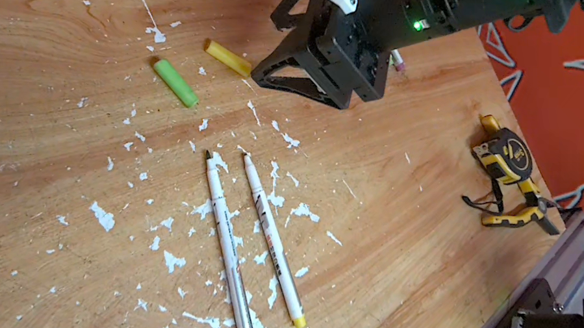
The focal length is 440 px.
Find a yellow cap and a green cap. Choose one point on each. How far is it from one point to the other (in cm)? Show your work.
Yellow cap: pixel (219, 52), depth ~ 37.7 cm
Green cap: pixel (163, 68), depth ~ 33.7 cm
Gap across the image ~ 4.3 cm
Depth gap = 37.7 - 33.7 = 4.0 cm
Straight-line distance = sqrt(gap across the image**2 + depth gap**2) = sqrt(4.3**2 + 4.0**2) = 5.9 cm
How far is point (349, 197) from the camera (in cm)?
41.8
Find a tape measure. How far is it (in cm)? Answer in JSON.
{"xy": [505, 158], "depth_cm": 54.5}
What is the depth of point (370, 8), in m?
0.279
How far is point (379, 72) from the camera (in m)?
0.304
